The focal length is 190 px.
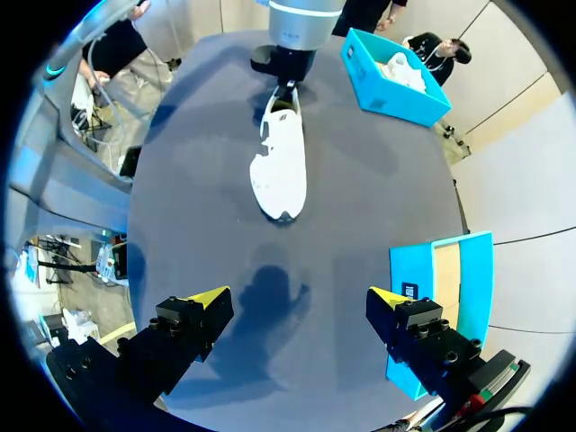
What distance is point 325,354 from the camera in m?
0.347

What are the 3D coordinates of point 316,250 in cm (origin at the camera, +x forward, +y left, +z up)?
(38.6, -3.4, -6.0)

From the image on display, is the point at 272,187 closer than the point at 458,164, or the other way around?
the point at 272,187

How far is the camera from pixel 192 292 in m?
0.332

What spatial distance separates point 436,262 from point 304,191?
0.411 meters

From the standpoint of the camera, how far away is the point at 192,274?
34.1cm

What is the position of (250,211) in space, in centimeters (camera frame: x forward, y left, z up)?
(38.2, 10.2, 2.0)

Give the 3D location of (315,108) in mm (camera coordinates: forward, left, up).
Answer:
(454, -42, 310)

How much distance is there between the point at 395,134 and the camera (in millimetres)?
479

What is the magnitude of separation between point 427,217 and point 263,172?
44.6 centimetres

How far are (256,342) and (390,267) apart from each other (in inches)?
13.50

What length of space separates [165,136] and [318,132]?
0.418 metres

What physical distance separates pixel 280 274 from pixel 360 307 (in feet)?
0.637

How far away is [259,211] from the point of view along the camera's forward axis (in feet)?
1.262

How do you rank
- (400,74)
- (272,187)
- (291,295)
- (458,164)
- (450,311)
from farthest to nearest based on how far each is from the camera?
1. (458,164)
2. (400,74)
3. (450,311)
4. (291,295)
5. (272,187)

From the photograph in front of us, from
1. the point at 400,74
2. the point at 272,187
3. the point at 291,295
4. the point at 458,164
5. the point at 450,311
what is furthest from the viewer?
the point at 458,164

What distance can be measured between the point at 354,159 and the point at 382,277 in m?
0.291

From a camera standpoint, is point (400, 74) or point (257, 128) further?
point (400, 74)

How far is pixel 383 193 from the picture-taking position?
43.3cm

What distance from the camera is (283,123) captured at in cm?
33.5

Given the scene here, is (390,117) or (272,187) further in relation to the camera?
(390,117)

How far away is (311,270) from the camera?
0.378m

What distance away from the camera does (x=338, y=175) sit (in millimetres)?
424
